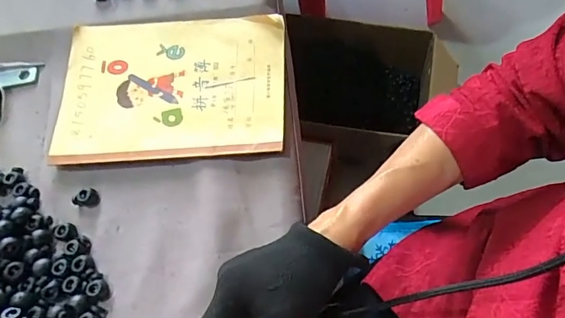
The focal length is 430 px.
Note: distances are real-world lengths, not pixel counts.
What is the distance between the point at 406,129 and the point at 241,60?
1.857 ft

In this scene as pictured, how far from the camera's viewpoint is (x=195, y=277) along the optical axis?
359mm

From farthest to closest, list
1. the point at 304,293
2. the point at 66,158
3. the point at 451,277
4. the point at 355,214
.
the point at 66,158, the point at 451,277, the point at 355,214, the point at 304,293

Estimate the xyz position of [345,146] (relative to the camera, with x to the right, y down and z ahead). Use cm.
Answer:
(12.4, -2.5, 82.0)

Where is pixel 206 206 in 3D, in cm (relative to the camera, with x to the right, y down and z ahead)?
(-6.3, 4.0, 38.2)

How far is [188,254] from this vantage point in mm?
369

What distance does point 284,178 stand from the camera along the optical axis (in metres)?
0.38

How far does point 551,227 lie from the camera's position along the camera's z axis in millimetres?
295

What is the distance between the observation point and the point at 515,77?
12.64 inches

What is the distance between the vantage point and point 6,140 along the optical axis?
448 millimetres

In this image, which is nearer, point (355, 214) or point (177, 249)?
point (355, 214)

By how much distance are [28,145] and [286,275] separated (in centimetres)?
30.0

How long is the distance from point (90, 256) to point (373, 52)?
0.69m

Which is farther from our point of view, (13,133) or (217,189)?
(13,133)

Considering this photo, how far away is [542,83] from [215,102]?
0.921ft

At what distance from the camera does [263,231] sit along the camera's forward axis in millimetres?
365

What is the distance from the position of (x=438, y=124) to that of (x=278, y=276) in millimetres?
169

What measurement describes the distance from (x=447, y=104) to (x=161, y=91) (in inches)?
10.38

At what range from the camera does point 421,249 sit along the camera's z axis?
405 millimetres

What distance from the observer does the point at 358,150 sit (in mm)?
828

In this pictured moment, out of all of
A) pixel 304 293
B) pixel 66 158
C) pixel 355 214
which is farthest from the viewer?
pixel 66 158

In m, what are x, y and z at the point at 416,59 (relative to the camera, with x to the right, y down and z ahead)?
(0.290, -0.214, 0.886)

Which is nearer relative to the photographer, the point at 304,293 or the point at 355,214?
the point at 304,293
